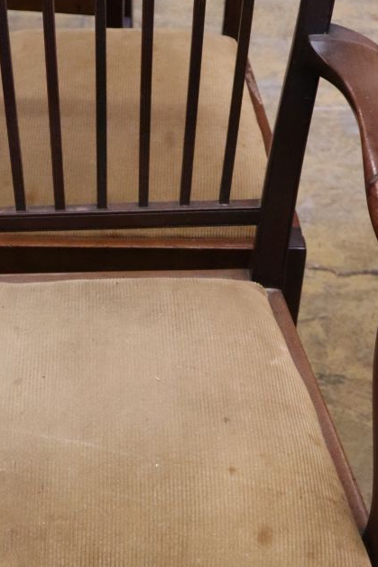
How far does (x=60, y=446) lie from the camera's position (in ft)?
2.92

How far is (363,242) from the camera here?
6.75 feet

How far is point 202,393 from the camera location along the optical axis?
37.5 inches

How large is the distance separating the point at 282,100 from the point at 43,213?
0.97 feet

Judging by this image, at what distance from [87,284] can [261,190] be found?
0.26 m

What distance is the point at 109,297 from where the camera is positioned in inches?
42.8

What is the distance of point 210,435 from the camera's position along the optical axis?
0.90 meters

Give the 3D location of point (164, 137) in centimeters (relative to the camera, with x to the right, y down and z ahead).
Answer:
(-3, -18, 129)

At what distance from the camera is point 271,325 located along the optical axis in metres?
1.07

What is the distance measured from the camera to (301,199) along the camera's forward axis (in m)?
2.17

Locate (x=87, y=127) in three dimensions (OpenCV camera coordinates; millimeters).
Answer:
(-131, -201, 1304)

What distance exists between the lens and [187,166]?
3.78 ft

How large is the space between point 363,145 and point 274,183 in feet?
0.83

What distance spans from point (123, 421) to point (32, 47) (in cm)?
72

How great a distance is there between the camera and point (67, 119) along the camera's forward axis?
1312mm

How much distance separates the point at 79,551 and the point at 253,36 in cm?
207

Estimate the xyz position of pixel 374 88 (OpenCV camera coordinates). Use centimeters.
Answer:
(17, -17, 94)

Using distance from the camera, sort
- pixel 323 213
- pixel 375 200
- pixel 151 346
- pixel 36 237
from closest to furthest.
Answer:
pixel 375 200 → pixel 151 346 → pixel 36 237 → pixel 323 213

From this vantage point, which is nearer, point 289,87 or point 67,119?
point 289,87

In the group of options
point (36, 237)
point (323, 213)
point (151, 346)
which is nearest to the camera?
point (151, 346)

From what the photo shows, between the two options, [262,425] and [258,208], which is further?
[258,208]

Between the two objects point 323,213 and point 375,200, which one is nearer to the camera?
point 375,200

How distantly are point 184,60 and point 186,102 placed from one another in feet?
0.50
